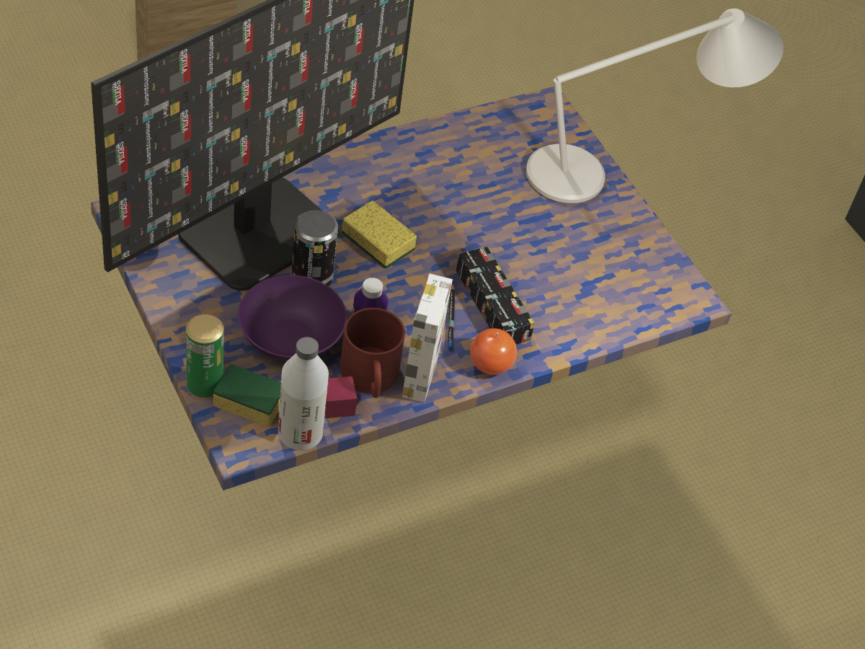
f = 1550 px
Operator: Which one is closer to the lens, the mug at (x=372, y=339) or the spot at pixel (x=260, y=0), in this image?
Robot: the mug at (x=372, y=339)
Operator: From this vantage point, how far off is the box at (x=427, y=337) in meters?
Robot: about 2.20 meters
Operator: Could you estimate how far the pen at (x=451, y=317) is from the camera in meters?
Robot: about 2.42 meters
